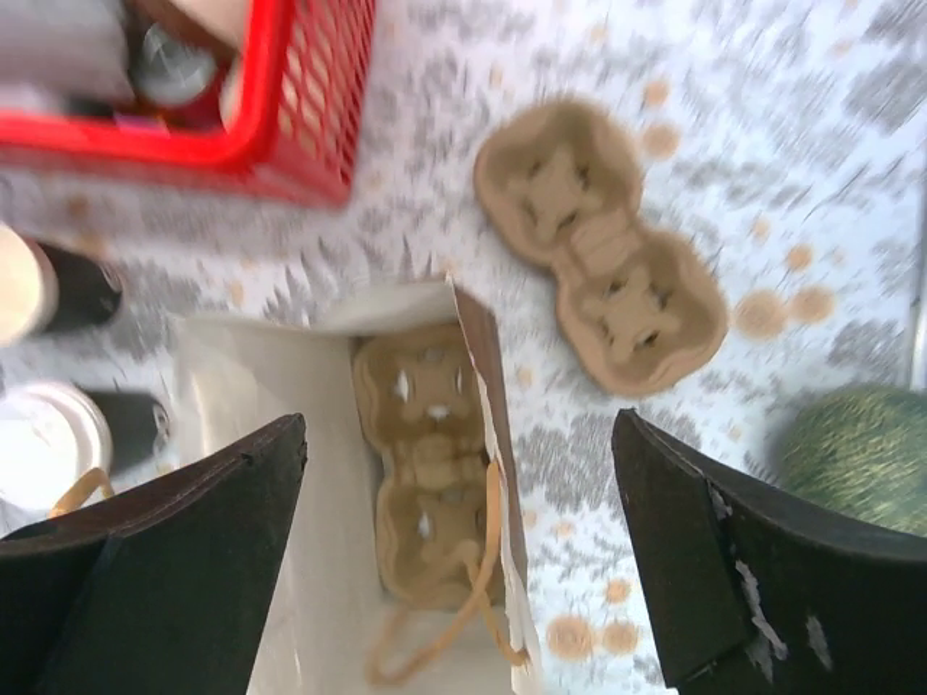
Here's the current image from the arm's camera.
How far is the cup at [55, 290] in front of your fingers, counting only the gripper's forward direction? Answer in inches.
8.2 inches

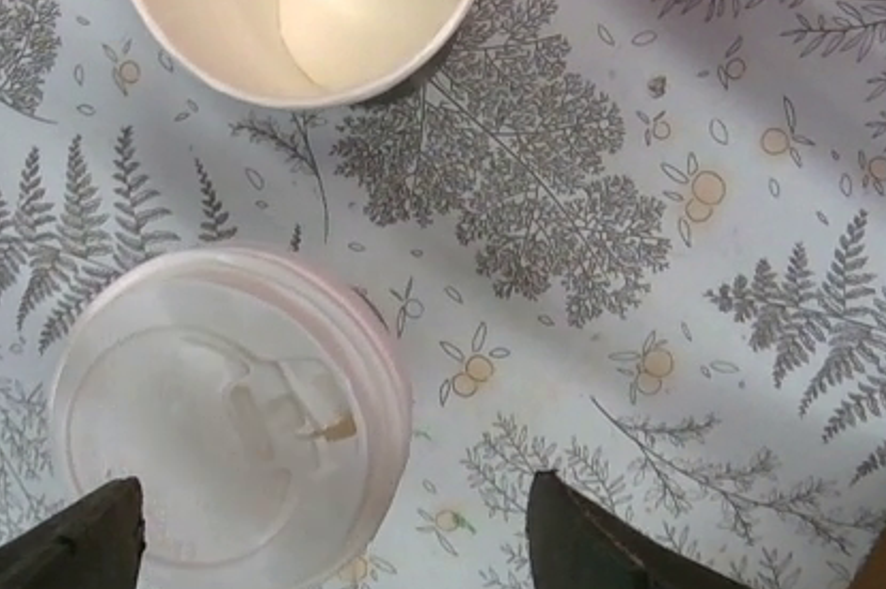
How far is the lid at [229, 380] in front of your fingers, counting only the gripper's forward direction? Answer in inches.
1.8 inches

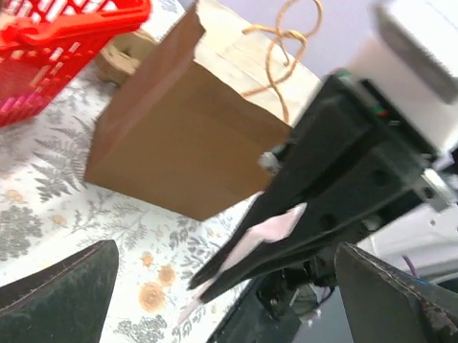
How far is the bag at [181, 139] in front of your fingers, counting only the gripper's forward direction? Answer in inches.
10.0 inches

